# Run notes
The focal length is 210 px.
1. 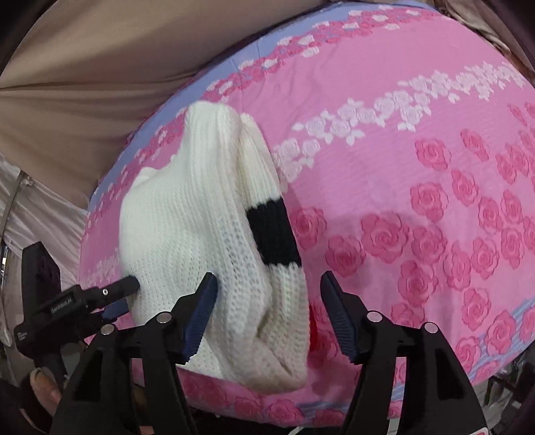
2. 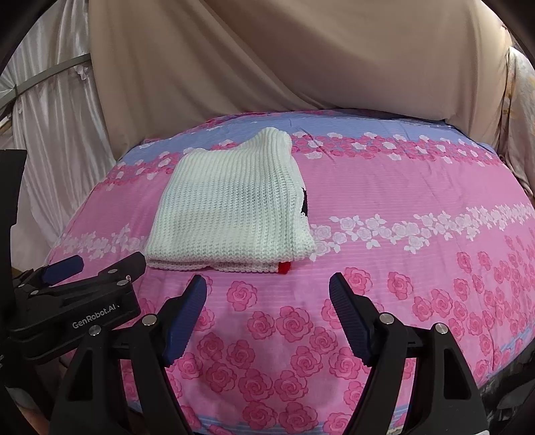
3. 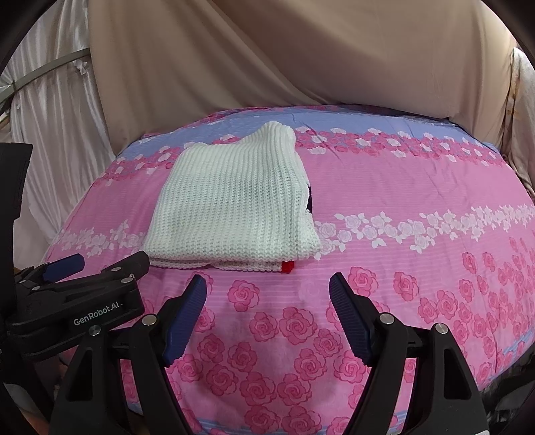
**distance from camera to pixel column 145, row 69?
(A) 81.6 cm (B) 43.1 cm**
(B) 43.1 cm

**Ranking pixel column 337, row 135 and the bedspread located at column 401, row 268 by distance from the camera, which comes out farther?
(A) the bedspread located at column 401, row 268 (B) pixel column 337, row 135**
(B) pixel column 337, row 135

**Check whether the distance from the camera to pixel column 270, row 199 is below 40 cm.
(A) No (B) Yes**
(B) Yes

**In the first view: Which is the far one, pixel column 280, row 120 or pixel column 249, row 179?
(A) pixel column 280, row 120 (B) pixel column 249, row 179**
(A) pixel column 280, row 120

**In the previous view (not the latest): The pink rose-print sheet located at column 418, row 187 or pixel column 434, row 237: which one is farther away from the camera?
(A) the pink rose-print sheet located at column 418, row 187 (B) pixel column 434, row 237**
(A) the pink rose-print sheet located at column 418, row 187

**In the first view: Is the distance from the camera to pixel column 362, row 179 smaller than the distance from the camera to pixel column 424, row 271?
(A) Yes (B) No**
(B) No

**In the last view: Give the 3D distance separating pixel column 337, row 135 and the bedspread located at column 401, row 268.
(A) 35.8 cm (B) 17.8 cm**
(A) 35.8 cm

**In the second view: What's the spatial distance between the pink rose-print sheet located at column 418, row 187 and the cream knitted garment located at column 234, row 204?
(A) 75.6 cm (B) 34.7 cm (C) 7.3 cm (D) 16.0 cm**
(B) 34.7 cm

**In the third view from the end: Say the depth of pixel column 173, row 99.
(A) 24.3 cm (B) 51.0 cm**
(B) 51.0 cm

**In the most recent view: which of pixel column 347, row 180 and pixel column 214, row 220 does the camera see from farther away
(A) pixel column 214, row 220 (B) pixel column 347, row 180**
(B) pixel column 347, row 180

